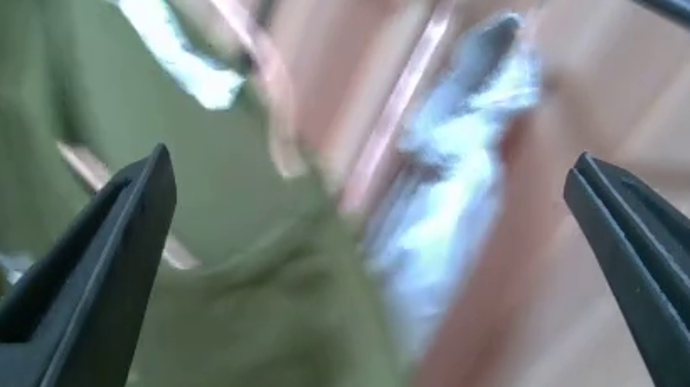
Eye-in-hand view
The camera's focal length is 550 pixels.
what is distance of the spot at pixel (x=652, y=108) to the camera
20.7 in
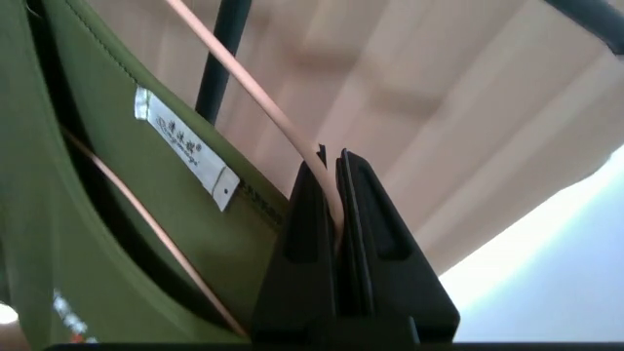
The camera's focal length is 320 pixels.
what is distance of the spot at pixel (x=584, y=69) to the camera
20.1 in
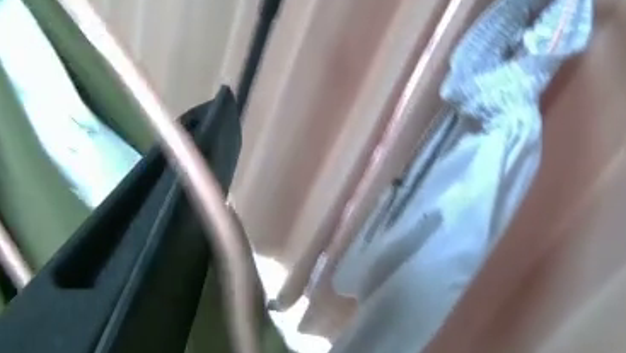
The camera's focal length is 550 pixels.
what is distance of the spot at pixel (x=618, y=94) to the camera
20.1 in
